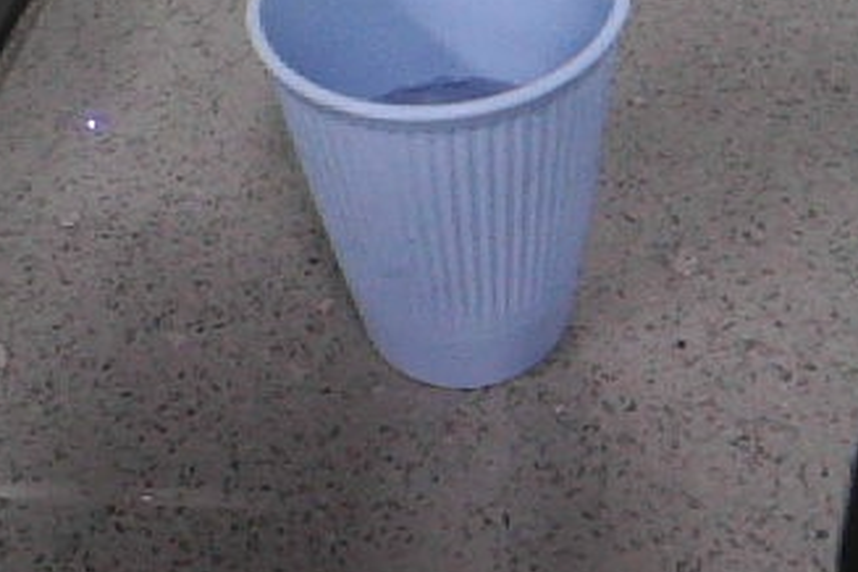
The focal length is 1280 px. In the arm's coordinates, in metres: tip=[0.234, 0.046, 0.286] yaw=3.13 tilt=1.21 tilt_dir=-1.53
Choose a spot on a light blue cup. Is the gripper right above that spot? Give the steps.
Light blue cup: pixel (431, 24)
Where the gripper would land: below the picture
Error right in the picture ~ 0.000 m
Error up in the picture ~ 0.199 m
Picture right, in the arm's axes = (cos(yaw), sin(yaw)) = (cos(3.13), sin(3.13)) = (-1.000, 0.012)
Picture up, in the arm's axes = (-sin(yaw), cos(yaw)) = (-0.012, -1.000)
Move = error right * picture right + error up * picture up = 0.000 * (-1.000, 0.012) + 0.199 * (-0.012, -1.000) = (-0.002, -0.199) m
Goal = tip + move = (0.234, 0.046) + (-0.002, -0.199) = (0.232, -0.153) m
Length of the move = sqrt((-0.002)**2 + (-0.199)**2) = 0.199 m
Lined up (within 0.02 m)? 0.199 >= 0.02, so no
